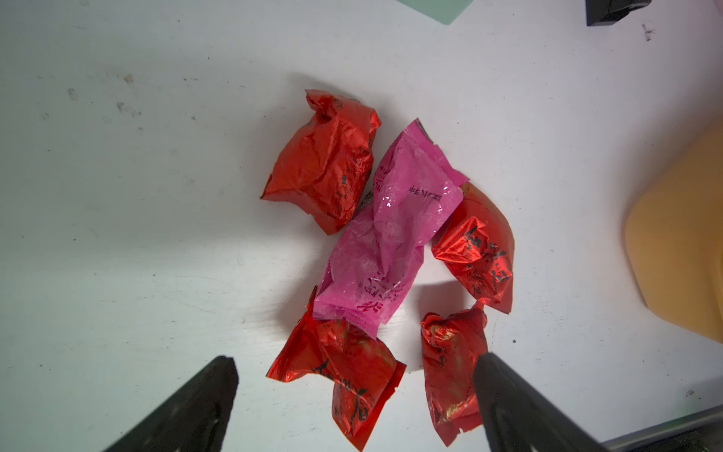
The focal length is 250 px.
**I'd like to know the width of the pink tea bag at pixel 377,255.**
I'd estimate 1.9 inches.

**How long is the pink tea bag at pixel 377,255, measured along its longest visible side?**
About 4.5 inches, I think.

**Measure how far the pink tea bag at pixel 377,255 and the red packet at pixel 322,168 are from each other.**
About 2.2 inches.

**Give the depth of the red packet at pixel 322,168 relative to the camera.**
Depth: 5.5 inches.

